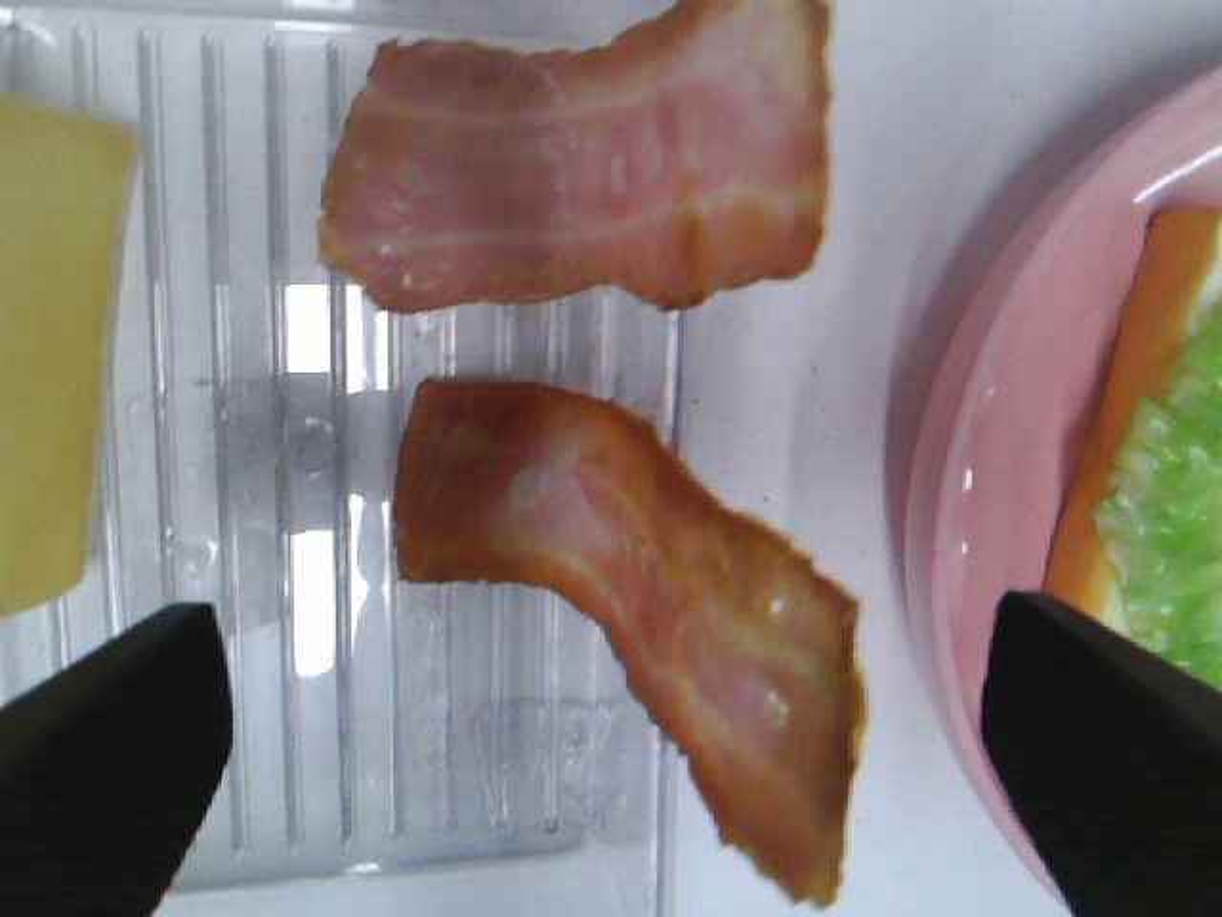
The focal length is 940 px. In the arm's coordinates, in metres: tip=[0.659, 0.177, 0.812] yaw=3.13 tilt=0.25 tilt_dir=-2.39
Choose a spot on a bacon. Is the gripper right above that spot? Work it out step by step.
Bacon: pixel (631, 612)
Spot straight below the gripper: (540, 513)
Offset right in the picture ~ 0.012 m
Offset up in the picture ~ -0.011 m
Picture right, in the arm's axes = (cos(yaw), sin(yaw)) = (cos(3.13), sin(3.13)) = (-1.000, 0.012)
Picture up, in the arm's axes = (-sin(yaw), cos(yaw)) = (-0.012, -1.000)
Move = offset right * picture right + offset up * picture up = 0.012 * (-1.000, 0.012) + (-0.011) * (-0.012, -1.000) = (-0.012, 0.011) m
Goal = tip + move = (0.659, 0.177) + (-0.012, 0.011) = (0.647, 0.188) m
Length of the move = sqrt((-0.012)**2 + 0.011**2) = 0.016 m
Lined up (within 0.02 m)? 0.016 < 0.02, so yes
